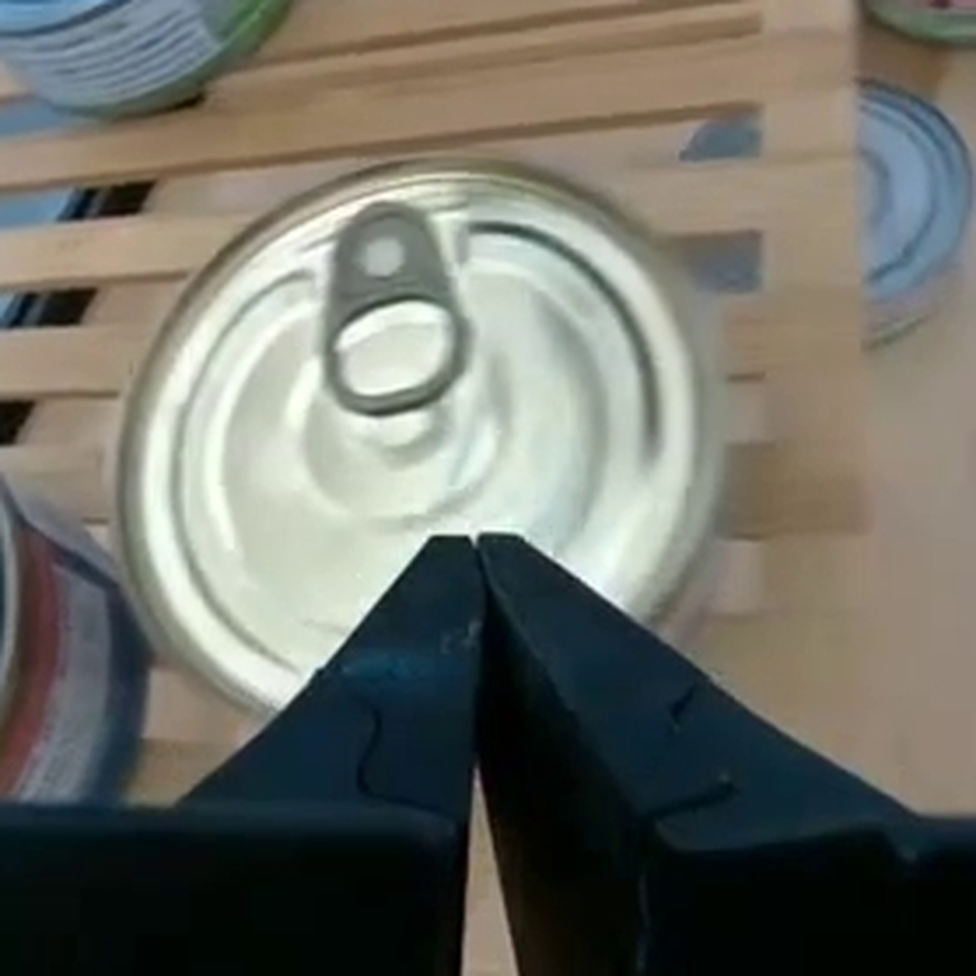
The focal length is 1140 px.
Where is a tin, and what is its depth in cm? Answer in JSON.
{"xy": [432, 369], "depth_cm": 15.8}
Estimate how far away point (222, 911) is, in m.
0.035
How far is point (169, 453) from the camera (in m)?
0.166
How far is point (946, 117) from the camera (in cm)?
33.4
